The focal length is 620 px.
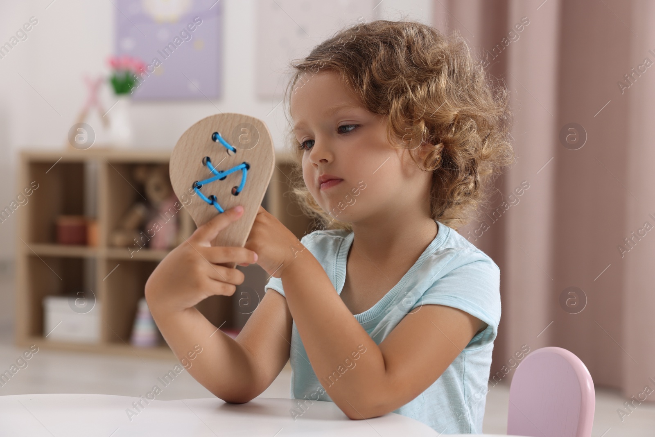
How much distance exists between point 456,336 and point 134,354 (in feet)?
6.65

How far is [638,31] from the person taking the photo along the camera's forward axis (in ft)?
5.91

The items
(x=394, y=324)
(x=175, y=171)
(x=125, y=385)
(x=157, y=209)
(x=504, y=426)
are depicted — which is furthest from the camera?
(x=157, y=209)

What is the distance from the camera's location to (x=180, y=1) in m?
2.71

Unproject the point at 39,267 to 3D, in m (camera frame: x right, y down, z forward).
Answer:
(-1.23, 0.21, 2.66)

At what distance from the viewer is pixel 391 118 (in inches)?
27.5

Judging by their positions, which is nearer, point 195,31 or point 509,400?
point 509,400

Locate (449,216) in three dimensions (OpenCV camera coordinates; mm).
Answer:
(172, -3, 871)

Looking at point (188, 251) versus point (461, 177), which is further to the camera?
point (461, 177)

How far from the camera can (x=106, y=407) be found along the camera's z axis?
1.78 feet

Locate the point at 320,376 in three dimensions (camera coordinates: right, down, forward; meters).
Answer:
(-0.01, 0.14, 0.57)

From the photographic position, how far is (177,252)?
0.54 metres

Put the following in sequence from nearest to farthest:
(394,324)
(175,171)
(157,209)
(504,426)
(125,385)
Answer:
(175,171) < (394,324) < (504,426) < (125,385) < (157,209)

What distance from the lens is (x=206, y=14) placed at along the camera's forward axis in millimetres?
2684

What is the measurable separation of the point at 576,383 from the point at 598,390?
5.17 feet

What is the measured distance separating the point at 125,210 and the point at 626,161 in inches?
74.5

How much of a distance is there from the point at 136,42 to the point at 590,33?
190 cm

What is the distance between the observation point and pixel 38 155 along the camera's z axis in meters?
2.50

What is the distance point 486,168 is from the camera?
0.90 metres

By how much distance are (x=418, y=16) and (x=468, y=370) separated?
1.85 metres

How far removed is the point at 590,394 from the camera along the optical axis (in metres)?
0.61

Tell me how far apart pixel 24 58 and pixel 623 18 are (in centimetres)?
258

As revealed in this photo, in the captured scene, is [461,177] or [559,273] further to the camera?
[559,273]
